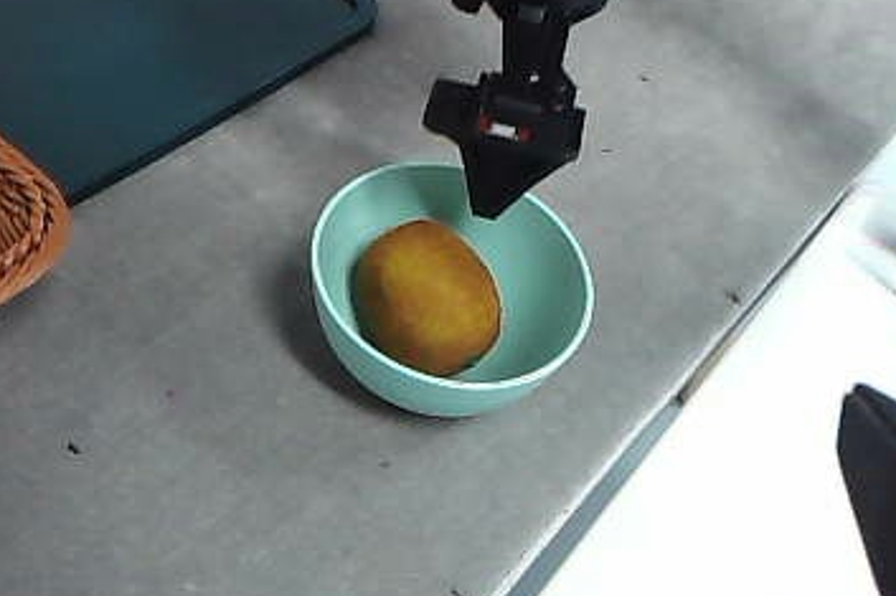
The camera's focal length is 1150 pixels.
Query: Is the brownish-orange fruit at (430, 298) within 80cm of the gripper's fingertips in a straight line? Answer in JSON.
Result: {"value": true}
Query: Would moving right or moving left take the gripper toward the mint-green bowl at (541, 298)? Answer in JSON.
Result: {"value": "right"}
Query: So if the arm pushes the gripper 18cm forward, do the fingertips end up past the mint-green bowl at (541, 298) or not? Answer in JSON.
Result: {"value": false}
